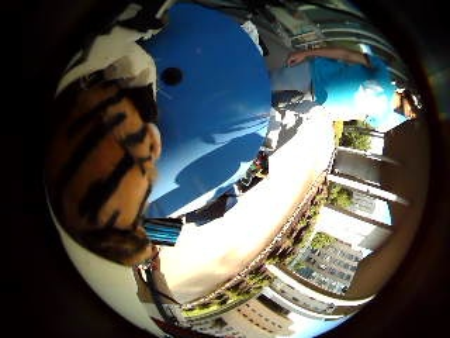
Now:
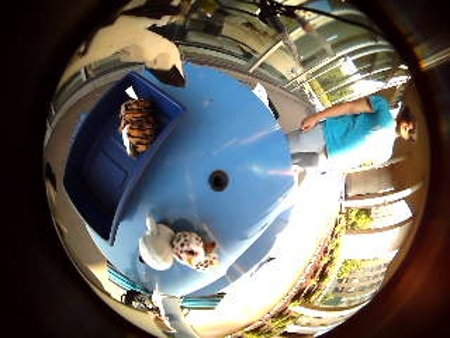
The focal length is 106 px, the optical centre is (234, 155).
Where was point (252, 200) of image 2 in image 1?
[209, 105]
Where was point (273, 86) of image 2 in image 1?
[274, 35]
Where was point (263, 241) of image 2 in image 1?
[223, 160]
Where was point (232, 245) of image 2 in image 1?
[182, 150]
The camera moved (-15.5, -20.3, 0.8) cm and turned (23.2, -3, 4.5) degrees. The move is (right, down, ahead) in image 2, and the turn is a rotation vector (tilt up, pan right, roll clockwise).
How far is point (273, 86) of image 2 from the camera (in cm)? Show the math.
Same point in image 1: (274, 35)
Lens distortion: too large to triangulate
Estimated depth ≈ 191.6 cm
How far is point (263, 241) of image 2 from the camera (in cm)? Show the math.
Same point in image 1: (223, 160)
Lens distortion: too large to triangulate
Estimated depth ≈ 40.6 cm
